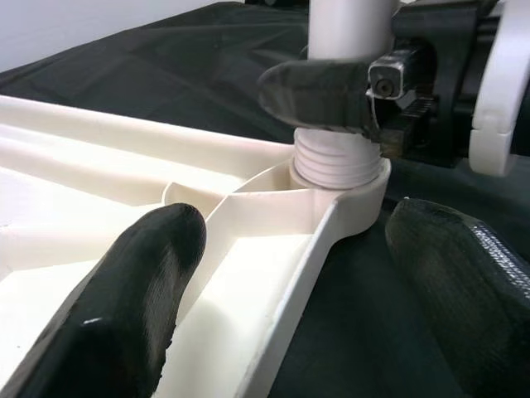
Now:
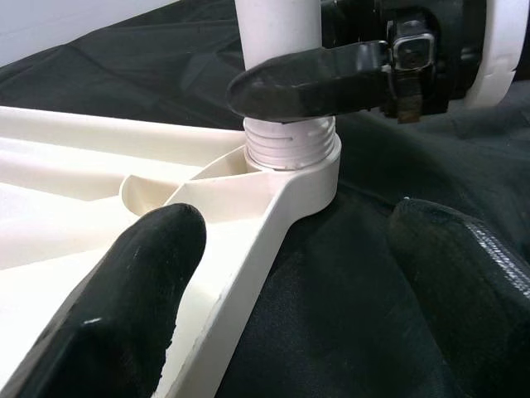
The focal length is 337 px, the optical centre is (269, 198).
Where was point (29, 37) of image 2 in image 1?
[64, 35]
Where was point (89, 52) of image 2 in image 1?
[121, 51]
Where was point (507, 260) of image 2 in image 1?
on the gripper
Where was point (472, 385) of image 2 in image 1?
on the gripper
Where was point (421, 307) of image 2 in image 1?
on the gripper
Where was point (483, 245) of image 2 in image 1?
on the gripper
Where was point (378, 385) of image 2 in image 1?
out of view
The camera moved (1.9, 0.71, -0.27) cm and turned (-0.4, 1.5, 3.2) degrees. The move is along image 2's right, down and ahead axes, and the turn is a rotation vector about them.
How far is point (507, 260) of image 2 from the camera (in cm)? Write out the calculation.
Same point in image 1: it moves with the camera, so can't triangulate
Depth by eye ≈ 6.2 cm
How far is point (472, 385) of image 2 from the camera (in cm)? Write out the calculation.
Same point in image 1: it moves with the camera, so can't triangulate
Depth by eye ≈ 6.5 cm
